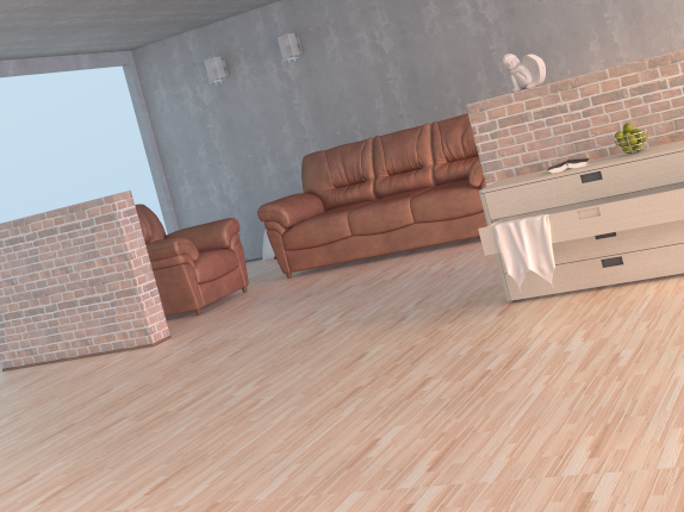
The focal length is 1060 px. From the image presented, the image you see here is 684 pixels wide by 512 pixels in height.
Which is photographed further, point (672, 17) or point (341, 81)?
point (341, 81)

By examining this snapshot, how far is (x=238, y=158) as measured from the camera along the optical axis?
1084 centimetres

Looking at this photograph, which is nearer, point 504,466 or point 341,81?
point 504,466

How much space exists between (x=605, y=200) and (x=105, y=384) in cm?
305

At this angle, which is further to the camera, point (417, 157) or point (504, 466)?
point (417, 157)

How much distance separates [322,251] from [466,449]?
5265mm

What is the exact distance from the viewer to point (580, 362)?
4.10 metres

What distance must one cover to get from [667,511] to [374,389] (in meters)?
1.99

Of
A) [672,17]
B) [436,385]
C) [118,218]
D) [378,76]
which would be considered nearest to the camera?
[436,385]

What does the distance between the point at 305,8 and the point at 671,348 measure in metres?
6.93

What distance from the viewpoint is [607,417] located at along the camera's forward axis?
3.41 meters

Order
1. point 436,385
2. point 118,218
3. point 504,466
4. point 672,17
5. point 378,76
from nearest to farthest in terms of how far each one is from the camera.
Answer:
point 504,466 < point 436,385 < point 118,218 < point 672,17 < point 378,76

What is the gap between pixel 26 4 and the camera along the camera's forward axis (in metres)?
7.14

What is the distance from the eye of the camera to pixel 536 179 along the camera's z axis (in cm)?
530

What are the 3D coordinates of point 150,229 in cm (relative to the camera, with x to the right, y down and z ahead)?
(-158, -22, 871)

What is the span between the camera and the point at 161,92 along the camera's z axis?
11079 millimetres

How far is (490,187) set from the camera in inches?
216

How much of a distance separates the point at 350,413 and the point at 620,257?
1.79 meters

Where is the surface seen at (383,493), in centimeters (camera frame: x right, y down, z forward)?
(12, 72, 325)

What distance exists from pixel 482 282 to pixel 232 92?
5.11m

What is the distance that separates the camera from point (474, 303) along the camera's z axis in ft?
19.0

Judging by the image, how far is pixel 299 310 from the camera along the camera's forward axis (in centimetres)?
709

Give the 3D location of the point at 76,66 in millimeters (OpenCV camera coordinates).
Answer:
(-2617, -1875, 10322)
